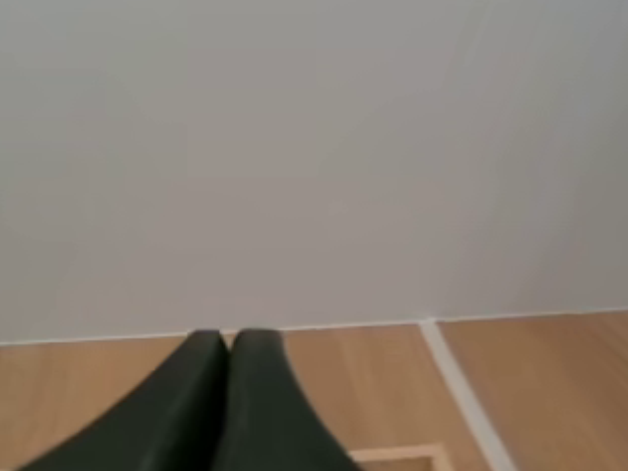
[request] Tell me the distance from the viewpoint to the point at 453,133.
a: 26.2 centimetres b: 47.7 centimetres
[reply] b
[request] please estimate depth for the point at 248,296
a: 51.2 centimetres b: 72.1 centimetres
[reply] a
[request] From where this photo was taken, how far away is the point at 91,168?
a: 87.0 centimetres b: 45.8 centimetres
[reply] b
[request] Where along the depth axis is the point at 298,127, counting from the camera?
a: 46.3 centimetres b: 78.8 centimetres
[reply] a
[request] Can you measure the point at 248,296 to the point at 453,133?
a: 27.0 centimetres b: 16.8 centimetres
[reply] b
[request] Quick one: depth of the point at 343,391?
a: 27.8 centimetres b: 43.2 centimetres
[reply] b
